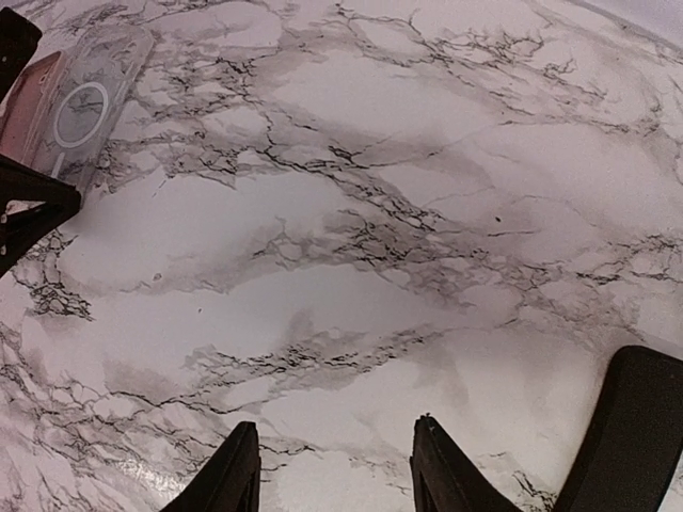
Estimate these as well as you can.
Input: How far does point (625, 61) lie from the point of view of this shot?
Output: around 19.0 cm
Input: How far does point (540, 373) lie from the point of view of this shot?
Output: around 15.8 cm
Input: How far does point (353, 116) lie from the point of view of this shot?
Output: around 19.8 cm
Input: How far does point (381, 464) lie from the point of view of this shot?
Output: around 15.8 cm
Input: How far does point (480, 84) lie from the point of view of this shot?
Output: around 19.5 cm
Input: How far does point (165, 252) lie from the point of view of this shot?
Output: around 19.3 cm
